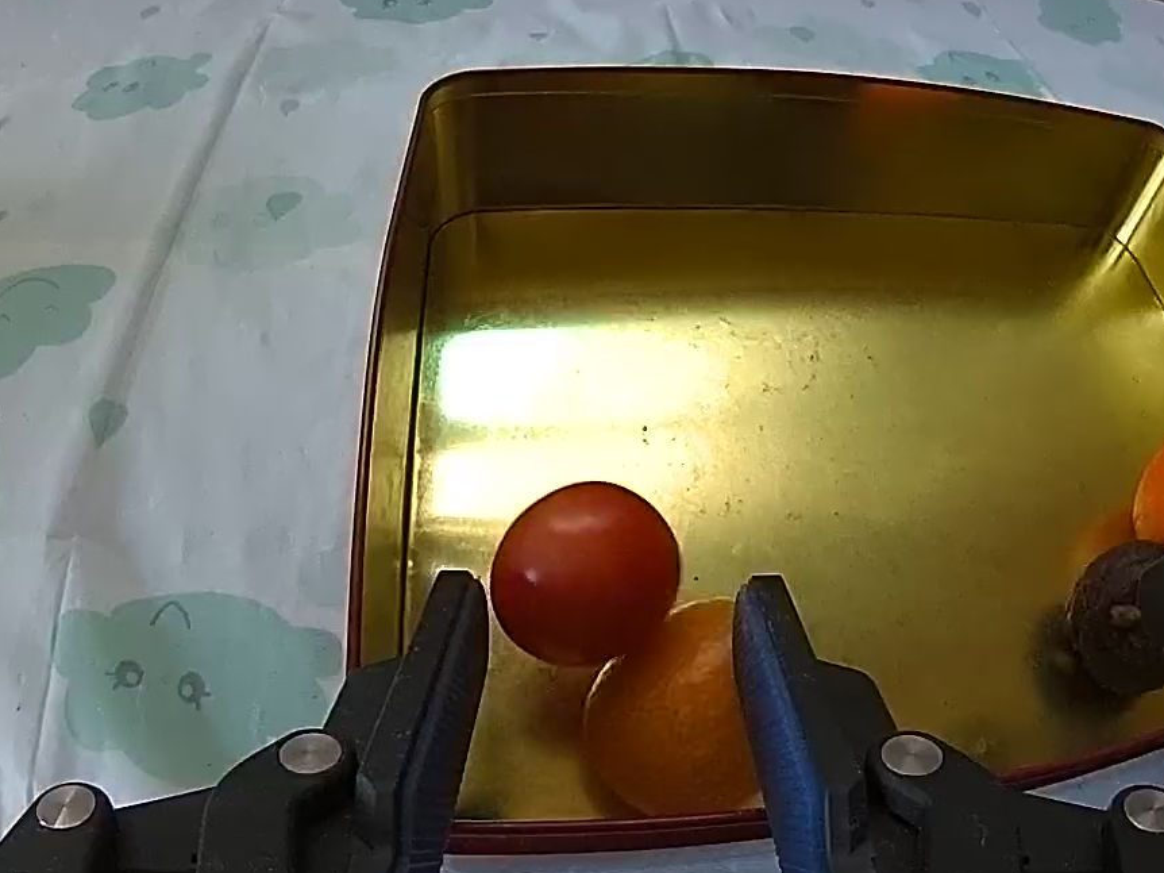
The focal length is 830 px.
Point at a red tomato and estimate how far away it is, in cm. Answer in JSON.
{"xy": [582, 577], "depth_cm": 12.0}
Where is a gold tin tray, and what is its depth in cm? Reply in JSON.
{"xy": [889, 339], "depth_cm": 21.8}
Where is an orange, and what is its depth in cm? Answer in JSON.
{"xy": [665, 742], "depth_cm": 12.1}
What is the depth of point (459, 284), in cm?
22.1
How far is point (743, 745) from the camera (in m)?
0.12
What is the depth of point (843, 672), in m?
0.09
